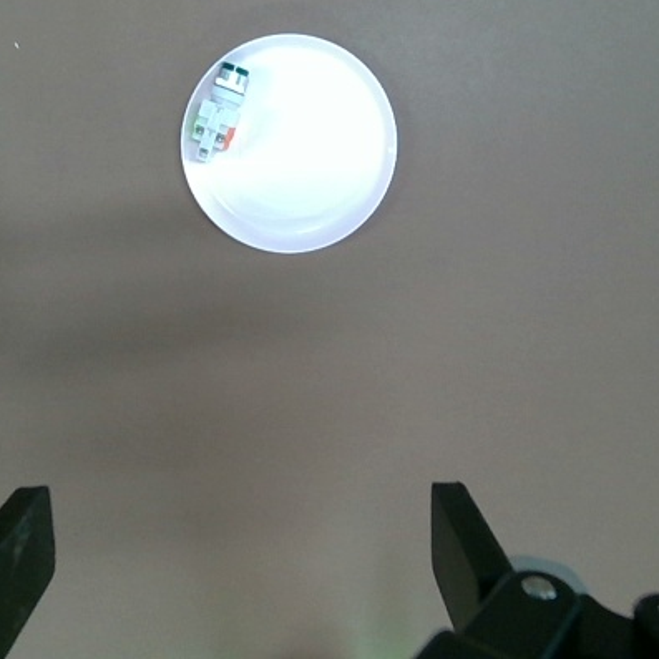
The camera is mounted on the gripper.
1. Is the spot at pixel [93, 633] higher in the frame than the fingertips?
no
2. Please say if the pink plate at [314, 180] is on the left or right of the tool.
right
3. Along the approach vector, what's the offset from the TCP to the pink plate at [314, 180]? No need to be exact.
42 centimeters
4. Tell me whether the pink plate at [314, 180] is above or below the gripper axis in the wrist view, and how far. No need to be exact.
up: 9 centimeters
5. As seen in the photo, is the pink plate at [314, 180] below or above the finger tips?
above
